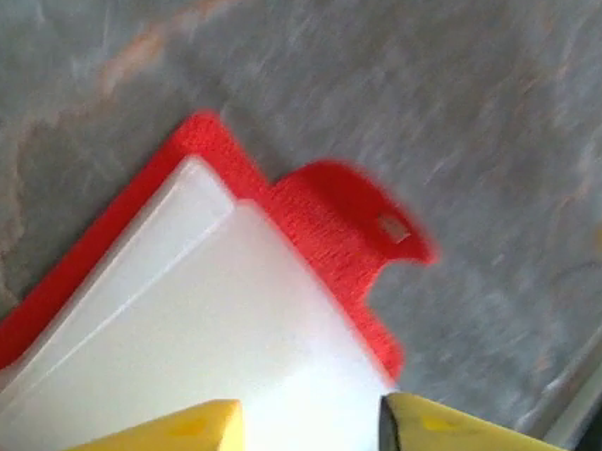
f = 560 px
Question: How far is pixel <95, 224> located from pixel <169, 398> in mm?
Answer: 42

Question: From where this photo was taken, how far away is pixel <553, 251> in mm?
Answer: 273

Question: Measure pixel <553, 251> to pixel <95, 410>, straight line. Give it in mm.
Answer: 233

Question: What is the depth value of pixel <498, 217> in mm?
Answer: 236

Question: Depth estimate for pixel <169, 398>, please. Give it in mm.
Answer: 124

